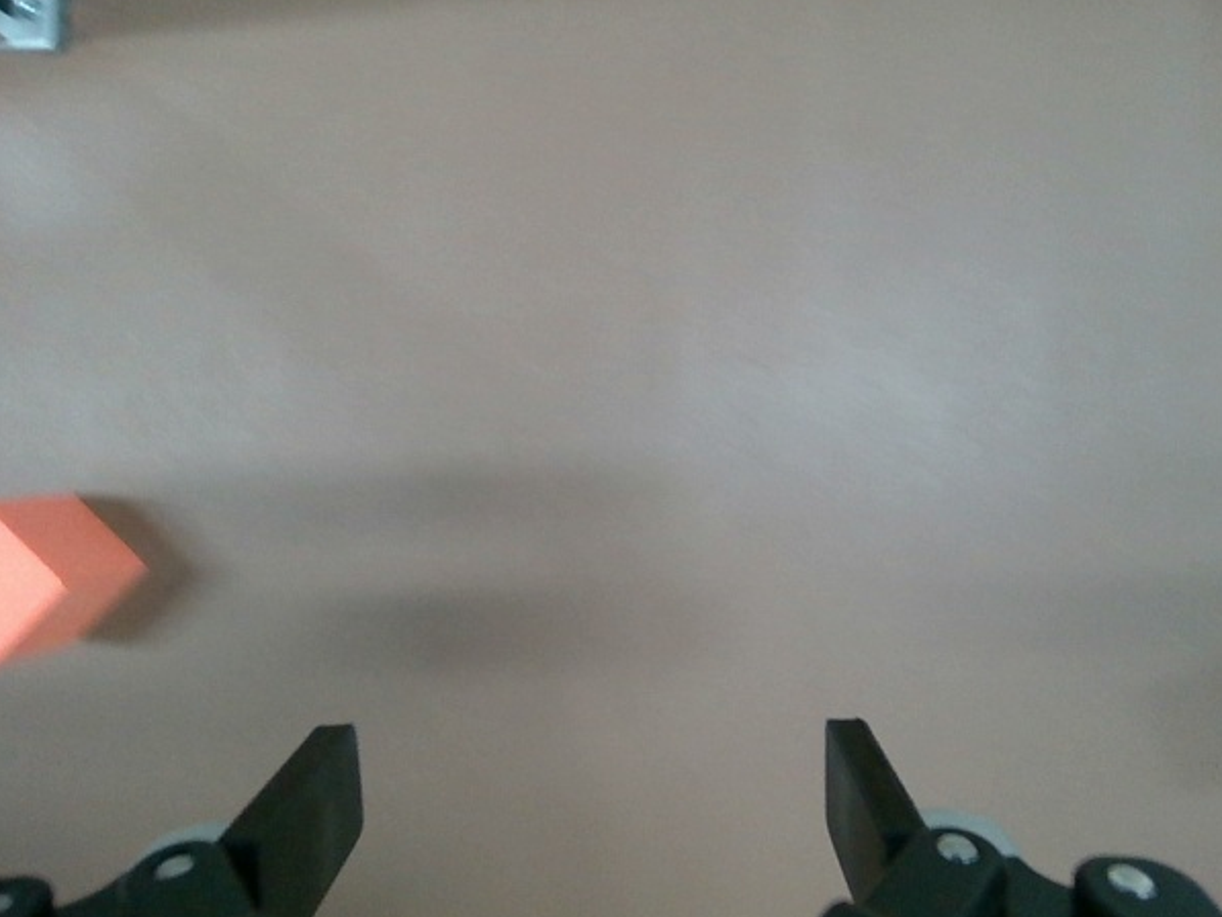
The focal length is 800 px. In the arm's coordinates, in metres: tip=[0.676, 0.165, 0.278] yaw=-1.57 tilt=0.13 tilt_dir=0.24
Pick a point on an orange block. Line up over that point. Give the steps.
Orange block: at (39, 576)
Spot straight below the gripper: (639, 553)
Offset right in the image ≈ -0.293 m
Offset up in the image ≈ -0.001 m
Image right, in the arm's axes = (cos(yaw), sin(yaw)) = (cos(-1.57), sin(-1.57)) = (0.001, -1.000)
Image up, in the arm's axes = (-sin(yaw), cos(yaw)) = (1.000, 0.001)
Move = offset right × image right + offset up × image up = -0.293 × (0.001, -1.000) + (-0.001) × (1.000, 0.001) = (-0.001, 0.293) m
Goal = tip + move = (0.676, 0.165) + (-0.001, 0.293) = (0.675, 0.458) m
Distance to move = √((-0.001)² + 0.293²) = 0.293 m
Already lined up (within 0.02 m)? 0.293 ≥ 0.02, so no
